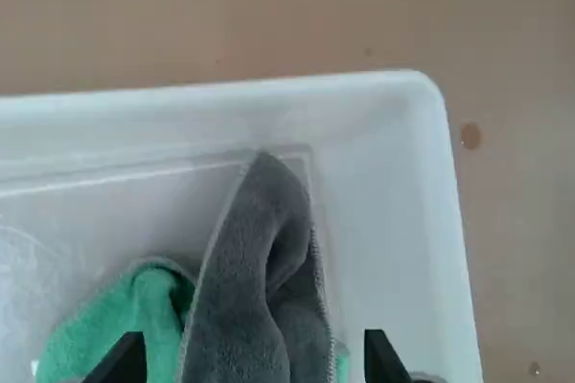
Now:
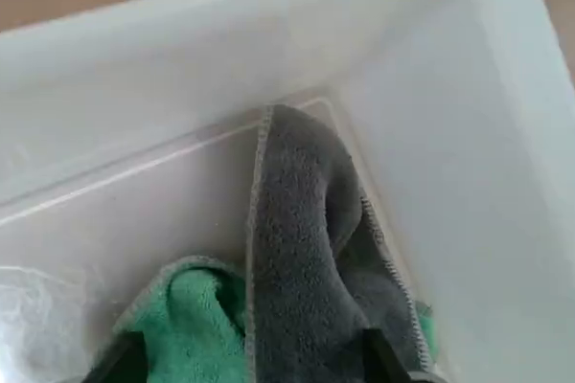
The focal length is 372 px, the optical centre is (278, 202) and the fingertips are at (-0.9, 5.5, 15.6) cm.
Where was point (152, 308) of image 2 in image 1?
[116, 291]
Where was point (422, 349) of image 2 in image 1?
out of view
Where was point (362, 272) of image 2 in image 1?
[296, 306]
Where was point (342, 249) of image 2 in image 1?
[283, 281]
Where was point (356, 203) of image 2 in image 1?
[302, 248]
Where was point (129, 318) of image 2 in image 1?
[96, 294]
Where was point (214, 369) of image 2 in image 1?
[152, 352]
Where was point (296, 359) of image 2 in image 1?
[216, 360]
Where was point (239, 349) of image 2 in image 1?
[176, 341]
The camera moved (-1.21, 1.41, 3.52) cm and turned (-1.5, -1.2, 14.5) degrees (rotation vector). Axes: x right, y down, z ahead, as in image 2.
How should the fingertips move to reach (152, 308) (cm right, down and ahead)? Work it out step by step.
Match in image 1: (116, 291)
Lens distortion: small
With the camera's turn undone = (116, 291) rotated by (1.5, 1.2, -14.5) degrees = (152, 316)
Shift in y = 316 − 308 = 8 px, too small to triangulate
Estimated depth ≈ 14.7 cm
Right of the camera = (x − centre x) × depth ÷ focal length = (152 − 278) × 14.7 ÷ 372 = -5.0 cm
Down from the camera = (y − centre y) × depth ÷ focal length = (308 − 202) × 14.7 ÷ 372 = 4.2 cm
From the fingertips = (right, down, depth) − fingertips = (-5.0, 4.2, 14.7) − (-0.9, 5.5, 15.6) = (-4.1, -1.3, -0.9) cm
Between the fingers? maybe
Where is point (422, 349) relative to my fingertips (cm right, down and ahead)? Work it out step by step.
Match in image 1: out of view, so can't triangulate
Estimated depth ≈ 18.4 cm
Right of the camera ≈ 7.2 cm
Down from the camera ≈ 7.4 cm
From the fingertips = (right, down, depth) − fingertips = (7.2, 7.4, 18.4) − (-0.9, 5.5, 15.6) = (8.1, 1.9, 2.8) cm
Between the fingers? no
